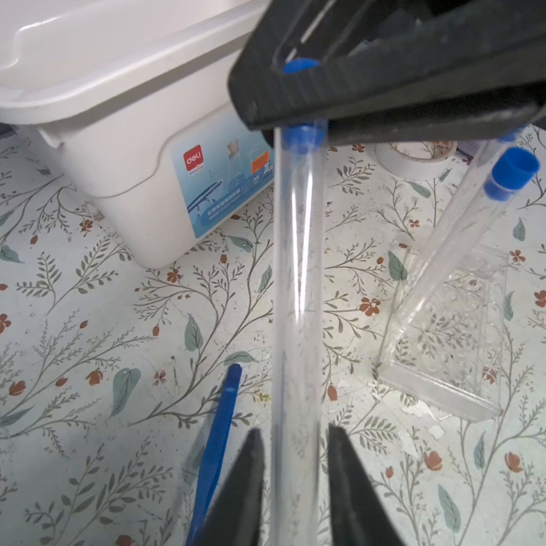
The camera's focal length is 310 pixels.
Operator: Tell me how far it is between the white bin at (65, 66) and the test tube at (298, 141). In meters, please.
Robot: roughly 0.346 meters
Operator: Please work out how wide the blue lid at (515, 168) is. In meters, please.
Robot: roughly 0.016 meters
Operator: Of the test tube at (298, 141) and the white bin at (65, 66), which is a longer way from the camera?
Robot: the white bin
